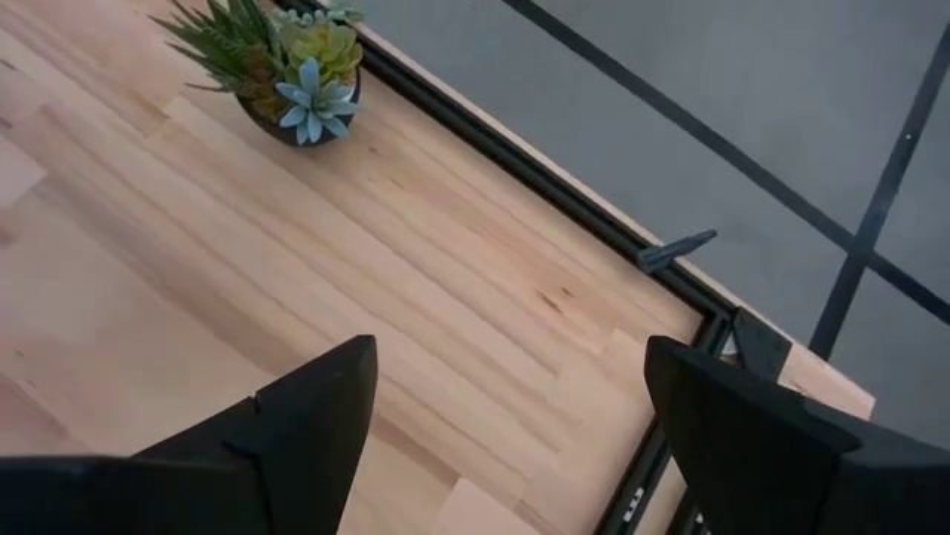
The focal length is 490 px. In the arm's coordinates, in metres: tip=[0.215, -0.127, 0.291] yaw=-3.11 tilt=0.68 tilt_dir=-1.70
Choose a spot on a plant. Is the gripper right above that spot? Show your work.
Plant: at (276, 67)
Where the gripper would land: (432, 409)
Gap right in the picture ≈ -0.129 m
Gap up in the picture ≈ 0.234 m
Picture right, in the arm's axes = (cos(yaw), sin(yaw)) = (cos(-3.11), sin(-3.11)) = (-1.000, -0.032)
Picture up, in the arm's axes = (-sin(yaw), cos(yaw)) = (0.032, -1.000)
Move = gap right × picture right + gap up × picture up = -0.129 × (-1.000, -0.032) + 0.234 × (0.032, -1.000) = (0.136, -0.230) m
Target = tip + move = (0.215, -0.127) + (0.136, -0.230) = (0.351, -0.357) m
Length of the move = √(0.136² + (-0.230)²) = 0.267 m
Lined up (within 0.02 m)? 0.267 ≥ 0.02, so no
